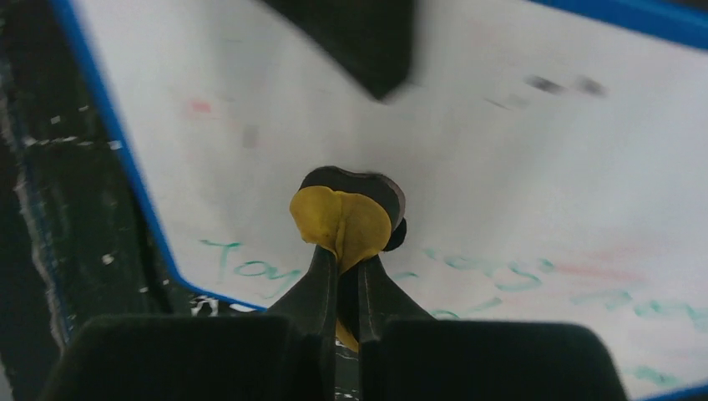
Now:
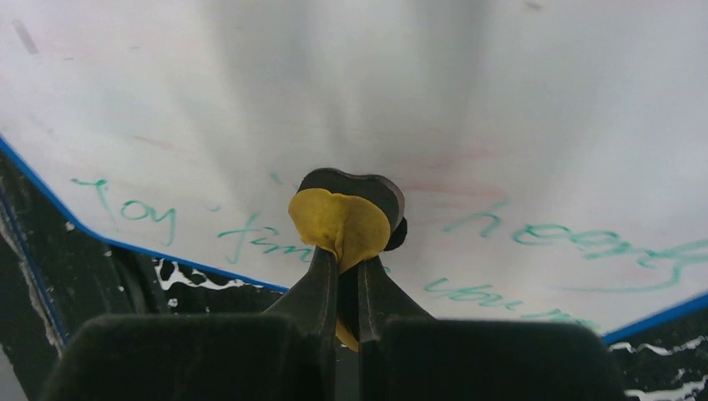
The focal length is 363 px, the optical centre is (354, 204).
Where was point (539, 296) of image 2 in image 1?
hidden
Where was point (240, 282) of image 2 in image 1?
hidden
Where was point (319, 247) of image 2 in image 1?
on the gripper
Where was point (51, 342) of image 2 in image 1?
hidden
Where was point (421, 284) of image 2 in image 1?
hidden
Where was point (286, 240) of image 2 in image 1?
hidden
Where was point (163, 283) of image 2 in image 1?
hidden
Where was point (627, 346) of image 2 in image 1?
out of view
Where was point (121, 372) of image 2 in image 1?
on the gripper
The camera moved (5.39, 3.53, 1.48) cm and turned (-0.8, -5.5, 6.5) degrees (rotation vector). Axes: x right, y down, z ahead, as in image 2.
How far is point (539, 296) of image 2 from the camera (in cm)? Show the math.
In image 1: hidden, so can't triangulate
Estimated depth: about 20.8 cm
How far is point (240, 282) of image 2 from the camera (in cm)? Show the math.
In image 1: hidden, so can't triangulate
Estimated depth: about 23.2 cm
